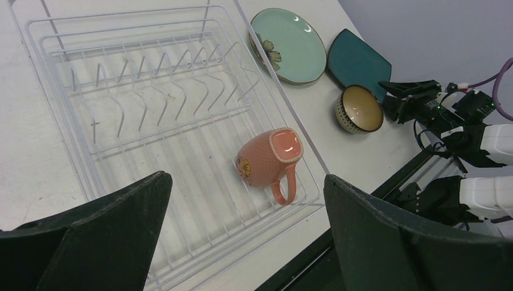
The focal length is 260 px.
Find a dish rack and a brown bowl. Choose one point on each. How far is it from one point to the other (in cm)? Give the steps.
Dish rack: at (159, 93), depth ≈ 45.5 cm
Brown bowl: at (359, 111), depth ≈ 58.8 cm
Difference across the image ≈ 40.1 cm
Depth difference = 58.8 - 45.5 = 13.3 cm
Total distance = √(difference across the image² + depth difference²) = √(40.1² + 13.3²) = 42.2 cm
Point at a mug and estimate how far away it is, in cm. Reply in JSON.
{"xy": [270, 154], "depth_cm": 35.4}
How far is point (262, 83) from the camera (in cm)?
55.0
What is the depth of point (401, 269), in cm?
6.9
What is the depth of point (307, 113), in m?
0.569
